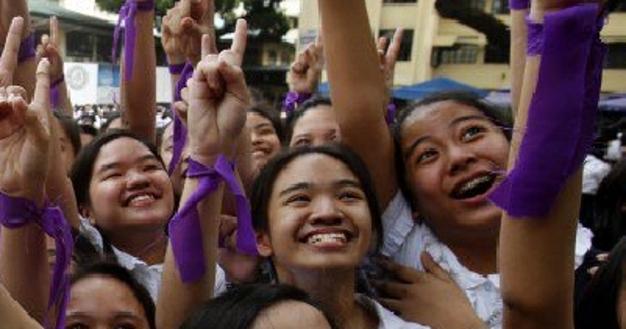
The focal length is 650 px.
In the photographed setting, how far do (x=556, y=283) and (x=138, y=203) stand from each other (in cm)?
152

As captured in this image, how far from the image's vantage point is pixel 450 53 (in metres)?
22.1

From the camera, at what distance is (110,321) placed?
5.48ft

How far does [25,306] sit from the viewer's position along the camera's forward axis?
139 cm

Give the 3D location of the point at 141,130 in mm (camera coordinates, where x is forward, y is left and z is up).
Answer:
(2927, 793, 158)

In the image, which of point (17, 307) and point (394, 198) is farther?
point (394, 198)

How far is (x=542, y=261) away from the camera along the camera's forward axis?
3.80ft

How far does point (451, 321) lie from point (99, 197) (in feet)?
4.17

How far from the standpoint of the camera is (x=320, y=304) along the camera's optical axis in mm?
1660

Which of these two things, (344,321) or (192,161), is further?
(344,321)

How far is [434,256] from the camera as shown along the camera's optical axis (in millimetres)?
2132

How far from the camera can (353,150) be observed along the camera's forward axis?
212 cm

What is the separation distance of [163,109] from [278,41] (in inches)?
390

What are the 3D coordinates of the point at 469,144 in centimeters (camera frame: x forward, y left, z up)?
(209, -48, 6)

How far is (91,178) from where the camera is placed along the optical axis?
2374 millimetres

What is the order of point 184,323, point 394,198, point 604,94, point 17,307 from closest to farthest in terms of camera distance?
point 17,307, point 184,323, point 394,198, point 604,94

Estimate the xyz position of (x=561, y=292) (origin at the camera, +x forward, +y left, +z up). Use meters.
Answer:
(1.19, -0.42, -0.22)

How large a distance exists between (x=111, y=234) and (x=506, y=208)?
1.61 m

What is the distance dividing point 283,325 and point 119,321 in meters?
0.50

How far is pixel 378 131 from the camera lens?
6.95 feet

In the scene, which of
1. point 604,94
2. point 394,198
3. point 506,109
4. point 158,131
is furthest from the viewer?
point 604,94

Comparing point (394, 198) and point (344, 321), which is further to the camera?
point (394, 198)

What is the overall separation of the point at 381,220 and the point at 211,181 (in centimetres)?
77
